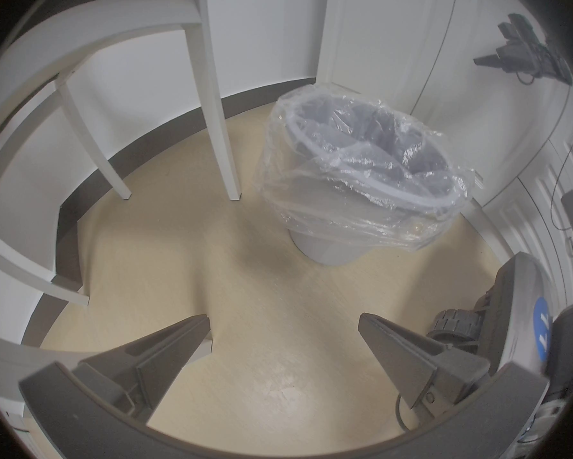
| nearer to lens (point [159, 175] / point [370, 289]) | Point [370, 289]. |
| spatial distance point [319, 257] to point [249, 273] | 5 inches. |
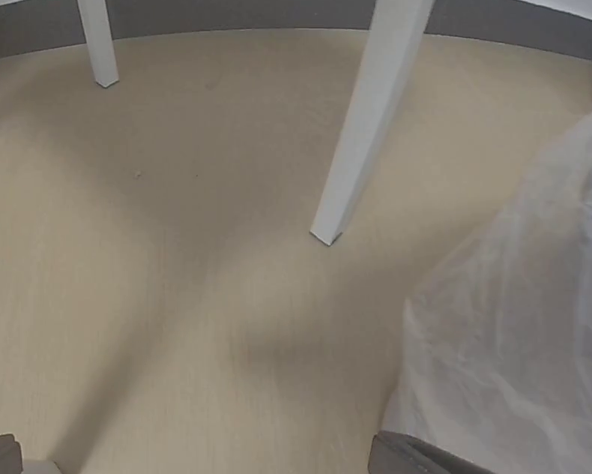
| nearer to lens (point [411, 256] / point [349, 420]) | Point [349, 420]. |
| spatial distance point [411, 256] to point [91, 189] | 13 inches. |
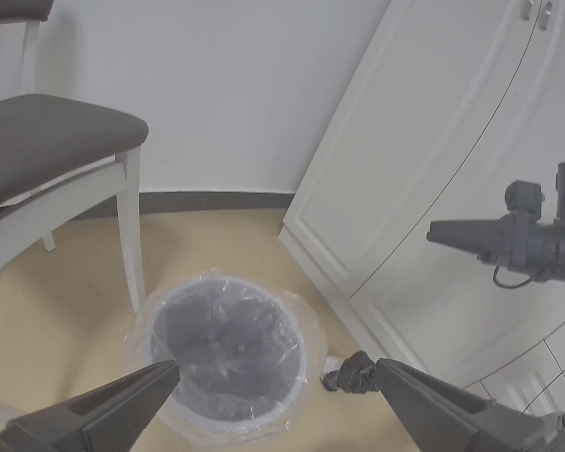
| nearer to lens (point [376, 441] / point [166, 368]) | Point [166, 368]. |
| spatial distance point [376, 441] to point [426, 179] | 27 inches. |
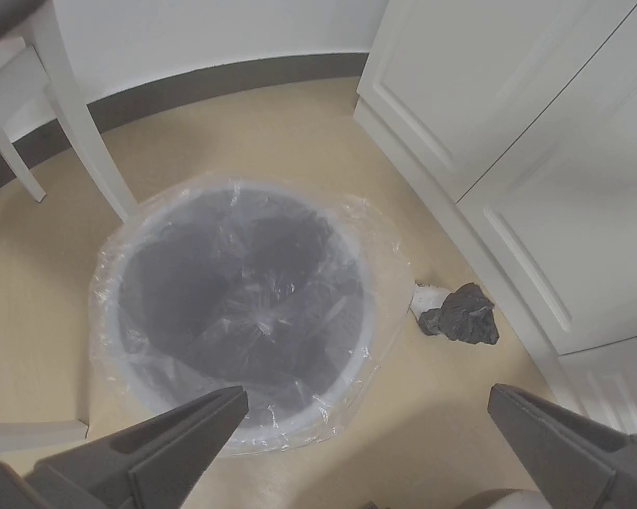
| nearer to lens (point [268, 425] / point [180, 108]) | Point [268, 425]. |
| spatial distance point [180, 108] to point [243, 469] | 31 inches. |
